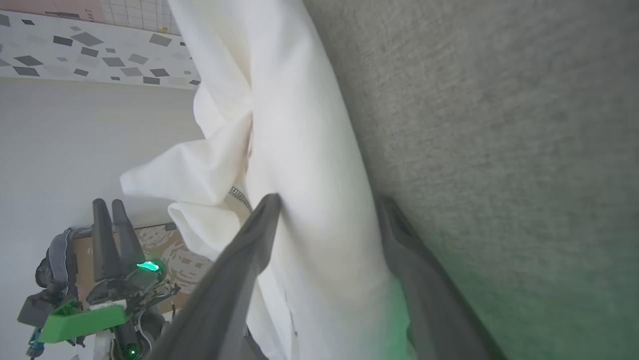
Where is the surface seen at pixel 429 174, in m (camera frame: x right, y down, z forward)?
(0.036, -0.002, 0.082)

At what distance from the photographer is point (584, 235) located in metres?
0.05

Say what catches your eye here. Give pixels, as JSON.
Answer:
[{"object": "garment", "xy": [300, 124]}]

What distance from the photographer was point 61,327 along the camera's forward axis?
23.4 cm

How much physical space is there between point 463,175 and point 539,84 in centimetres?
2.9

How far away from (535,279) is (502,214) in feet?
0.06

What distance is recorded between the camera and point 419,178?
86 mm

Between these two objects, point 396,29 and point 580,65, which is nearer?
point 580,65

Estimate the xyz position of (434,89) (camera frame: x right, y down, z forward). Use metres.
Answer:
(0.034, -0.027, 0.074)

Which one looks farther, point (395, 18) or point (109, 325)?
point (109, 325)

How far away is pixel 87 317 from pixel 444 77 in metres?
0.37

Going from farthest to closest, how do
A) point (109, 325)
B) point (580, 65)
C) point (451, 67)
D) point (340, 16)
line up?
point (109, 325) > point (340, 16) > point (451, 67) > point (580, 65)

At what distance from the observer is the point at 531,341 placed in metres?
0.07

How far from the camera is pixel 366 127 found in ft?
0.34

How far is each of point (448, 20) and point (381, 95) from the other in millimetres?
31

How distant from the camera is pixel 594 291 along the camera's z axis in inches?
2.04

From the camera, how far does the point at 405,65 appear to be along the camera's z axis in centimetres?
8.0

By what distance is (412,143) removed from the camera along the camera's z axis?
85 mm
